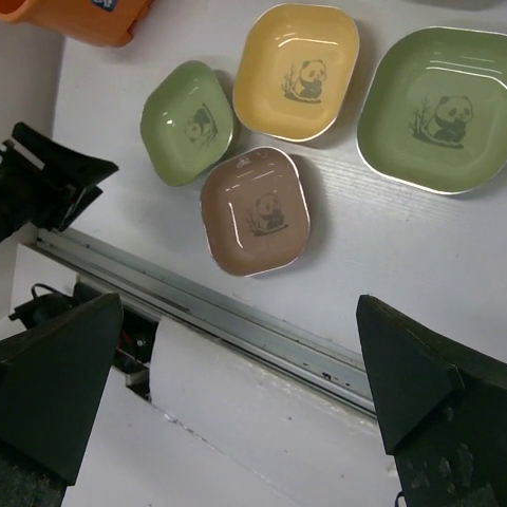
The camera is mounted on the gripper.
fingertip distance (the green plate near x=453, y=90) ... 36.7 cm
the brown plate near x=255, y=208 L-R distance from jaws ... right: 0.6 cm
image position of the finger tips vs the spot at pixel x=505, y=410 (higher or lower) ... higher
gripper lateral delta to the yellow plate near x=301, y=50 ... right: 5.9 cm
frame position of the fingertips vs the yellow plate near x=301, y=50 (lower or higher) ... lower
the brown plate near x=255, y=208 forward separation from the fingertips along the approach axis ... 29.8 cm
